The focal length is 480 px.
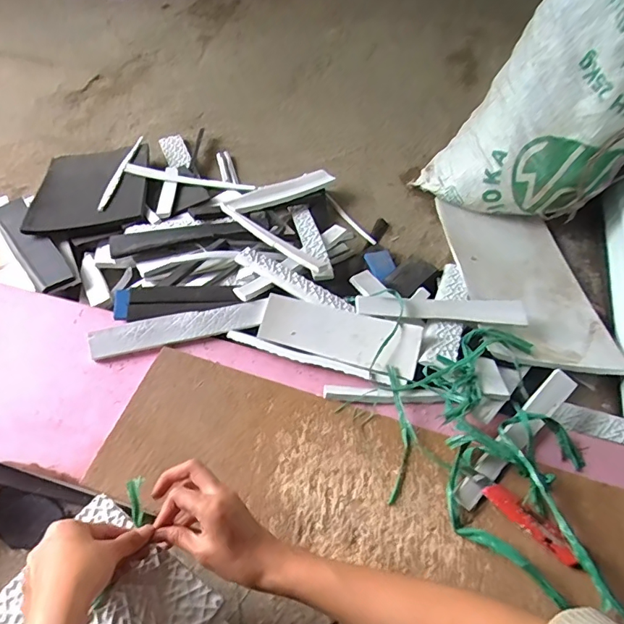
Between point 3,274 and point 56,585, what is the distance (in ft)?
2.44

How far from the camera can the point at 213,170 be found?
112.3 centimetres

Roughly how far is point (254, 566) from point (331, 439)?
11.08 inches

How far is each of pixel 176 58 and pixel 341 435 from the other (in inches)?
52.17

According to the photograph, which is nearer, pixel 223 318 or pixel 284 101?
pixel 223 318

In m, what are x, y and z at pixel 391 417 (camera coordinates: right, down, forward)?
(0.115, 0.153, 0.694)

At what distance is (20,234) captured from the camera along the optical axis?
35.15 inches

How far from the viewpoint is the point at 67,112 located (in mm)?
1232

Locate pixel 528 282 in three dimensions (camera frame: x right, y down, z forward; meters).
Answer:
(0.397, -0.054, 0.878)

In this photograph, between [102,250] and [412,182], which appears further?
[412,182]

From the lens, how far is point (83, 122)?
1212 millimetres

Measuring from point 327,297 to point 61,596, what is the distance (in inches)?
22.61

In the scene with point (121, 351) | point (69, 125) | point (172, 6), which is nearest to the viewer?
point (121, 351)

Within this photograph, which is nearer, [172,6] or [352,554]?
[352,554]

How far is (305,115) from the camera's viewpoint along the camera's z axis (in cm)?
127.4

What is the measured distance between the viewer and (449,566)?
0.57 meters

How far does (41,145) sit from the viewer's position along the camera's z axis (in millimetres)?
1132

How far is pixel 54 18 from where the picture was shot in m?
1.59

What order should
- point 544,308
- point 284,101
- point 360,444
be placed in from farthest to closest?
point 284,101, point 544,308, point 360,444

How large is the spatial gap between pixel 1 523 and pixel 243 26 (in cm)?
161.7

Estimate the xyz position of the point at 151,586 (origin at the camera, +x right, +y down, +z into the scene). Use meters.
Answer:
(-0.135, 0.231, 0.402)

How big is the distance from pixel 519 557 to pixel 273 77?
135.6cm

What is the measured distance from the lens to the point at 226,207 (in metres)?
0.91
